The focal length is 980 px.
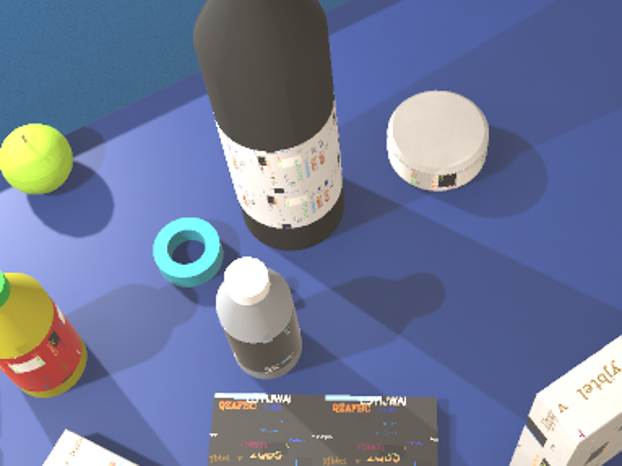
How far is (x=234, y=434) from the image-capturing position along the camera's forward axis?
0.74 metres

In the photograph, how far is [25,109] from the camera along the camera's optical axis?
101.2cm

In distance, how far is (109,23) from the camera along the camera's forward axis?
973mm

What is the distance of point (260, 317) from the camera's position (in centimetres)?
67.8

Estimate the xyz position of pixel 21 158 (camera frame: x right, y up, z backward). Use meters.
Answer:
(-0.242, 0.062, -0.815)

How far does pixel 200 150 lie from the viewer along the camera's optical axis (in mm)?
869

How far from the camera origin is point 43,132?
82.6 centimetres

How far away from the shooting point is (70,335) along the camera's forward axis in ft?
2.45

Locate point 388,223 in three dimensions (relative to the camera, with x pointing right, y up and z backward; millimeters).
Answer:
(65, 8, -820)

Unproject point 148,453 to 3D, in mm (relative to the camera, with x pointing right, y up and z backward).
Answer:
(-123, -167, -746)

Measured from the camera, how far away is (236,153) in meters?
0.70

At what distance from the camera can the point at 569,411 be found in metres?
0.56
